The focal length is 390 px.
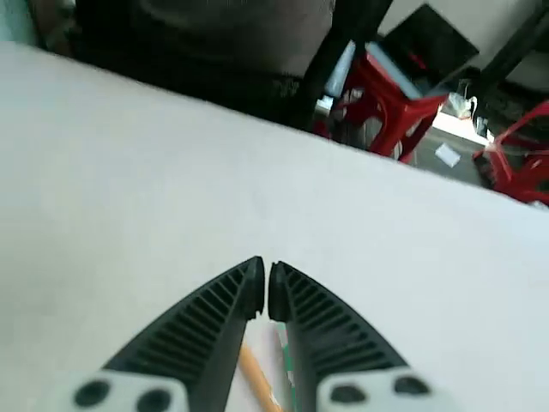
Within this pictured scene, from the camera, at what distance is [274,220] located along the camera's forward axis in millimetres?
363

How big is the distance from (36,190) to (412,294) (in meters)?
0.338

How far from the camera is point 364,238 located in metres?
0.385

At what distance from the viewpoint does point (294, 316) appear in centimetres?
10.6

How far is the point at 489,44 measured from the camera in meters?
2.027

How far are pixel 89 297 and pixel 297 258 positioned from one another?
0.551 feet

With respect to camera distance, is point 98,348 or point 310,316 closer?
point 310,316

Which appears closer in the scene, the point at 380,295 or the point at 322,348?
the point at 322,348

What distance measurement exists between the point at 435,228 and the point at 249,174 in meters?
0.212

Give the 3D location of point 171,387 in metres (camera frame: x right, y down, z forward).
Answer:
(-0.021, 0.035, 0.075)

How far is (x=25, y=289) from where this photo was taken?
0.272 m

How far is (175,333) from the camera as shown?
9.7 cm

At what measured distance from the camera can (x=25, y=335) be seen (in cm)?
25.7

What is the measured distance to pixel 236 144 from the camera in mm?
399

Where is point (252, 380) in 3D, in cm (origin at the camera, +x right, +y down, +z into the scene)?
(-2.2, 12.8, 28.5)

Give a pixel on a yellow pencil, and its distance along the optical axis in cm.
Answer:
(255, 377), 28.7 cm

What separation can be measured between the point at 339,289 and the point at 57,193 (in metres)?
0.250

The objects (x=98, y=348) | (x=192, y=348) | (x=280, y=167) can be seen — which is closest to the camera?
(x=192, y=348)
